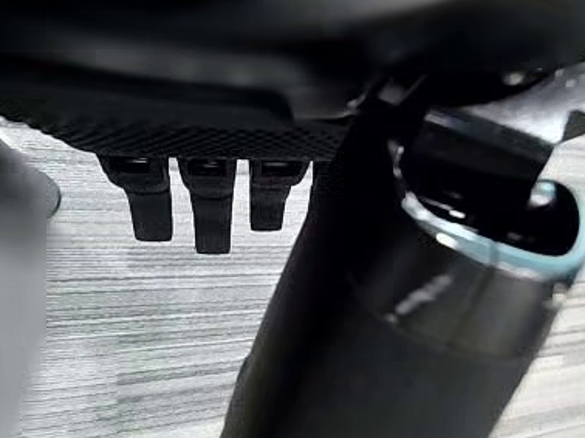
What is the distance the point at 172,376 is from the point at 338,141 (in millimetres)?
593

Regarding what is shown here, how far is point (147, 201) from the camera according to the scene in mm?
139

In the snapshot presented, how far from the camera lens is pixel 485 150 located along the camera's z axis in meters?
0.06

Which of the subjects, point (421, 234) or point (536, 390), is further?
point (536, 390)

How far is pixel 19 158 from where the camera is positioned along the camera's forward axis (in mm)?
131

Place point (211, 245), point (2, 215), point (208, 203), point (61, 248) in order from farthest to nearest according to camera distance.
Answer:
point (61, 248) > point (211, 245) > point (208, 203) > point (2, 215)

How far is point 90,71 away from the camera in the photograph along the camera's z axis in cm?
5.9

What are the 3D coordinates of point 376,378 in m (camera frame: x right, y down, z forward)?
(0.011, 0.021, 0.063)

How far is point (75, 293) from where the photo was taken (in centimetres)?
56.5

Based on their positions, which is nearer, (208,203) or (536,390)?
(208,203)

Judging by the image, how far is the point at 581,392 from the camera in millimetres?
920

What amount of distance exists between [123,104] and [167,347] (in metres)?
0.59

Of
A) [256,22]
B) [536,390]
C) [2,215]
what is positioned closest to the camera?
[256,22]

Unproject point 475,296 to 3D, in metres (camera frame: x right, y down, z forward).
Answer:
(0.022, 0.009, 0.057)

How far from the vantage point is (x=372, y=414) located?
0.212ft

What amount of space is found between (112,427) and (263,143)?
1.973 ft

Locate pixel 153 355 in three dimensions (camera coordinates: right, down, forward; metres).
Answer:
(-0.181, 0.178, 0.597)

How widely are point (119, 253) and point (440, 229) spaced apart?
0.59 metres

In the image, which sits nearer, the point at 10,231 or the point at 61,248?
the point at 10,231

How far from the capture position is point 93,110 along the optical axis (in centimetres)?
6.9

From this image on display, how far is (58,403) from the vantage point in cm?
54.6

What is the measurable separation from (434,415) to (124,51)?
0.06m
